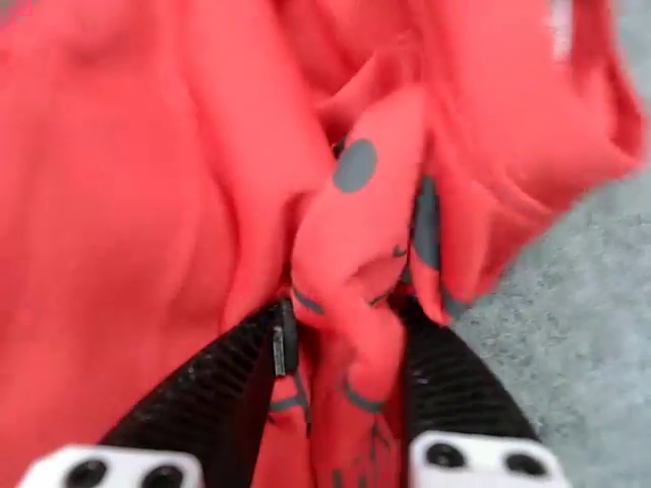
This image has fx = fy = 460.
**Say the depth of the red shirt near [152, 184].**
5.4 inches.

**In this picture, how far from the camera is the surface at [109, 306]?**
5.5 inches.

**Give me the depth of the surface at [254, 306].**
5.1 inches.

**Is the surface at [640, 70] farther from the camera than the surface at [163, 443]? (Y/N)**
Y.

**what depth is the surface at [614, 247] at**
5.0 inches.

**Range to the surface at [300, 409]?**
4.7 inches.

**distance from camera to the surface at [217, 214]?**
5.3 inches.

